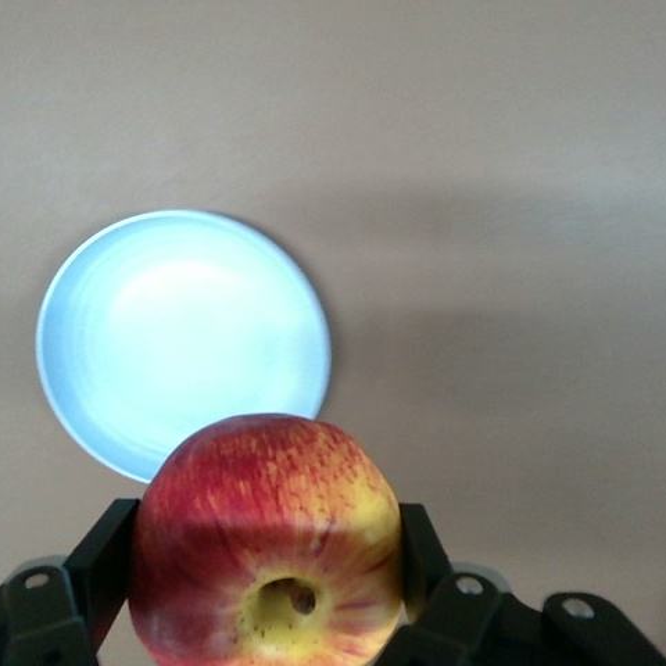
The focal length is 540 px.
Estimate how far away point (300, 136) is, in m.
0.36
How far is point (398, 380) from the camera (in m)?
0.40
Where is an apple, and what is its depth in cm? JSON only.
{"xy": [265, 537], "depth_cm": 11.7}
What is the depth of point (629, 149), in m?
0.36
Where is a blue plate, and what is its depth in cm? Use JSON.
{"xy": [179, 325], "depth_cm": 38.4}
